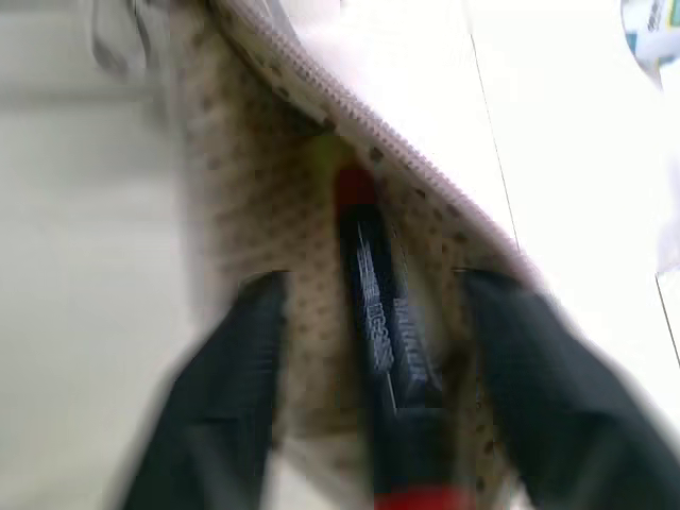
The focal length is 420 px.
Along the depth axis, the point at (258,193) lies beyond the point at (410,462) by 4.3 cm.
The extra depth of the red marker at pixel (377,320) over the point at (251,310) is 2.8 cm.
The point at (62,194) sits 13.4 cm from the camera.
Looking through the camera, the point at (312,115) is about 12.7 cm away.
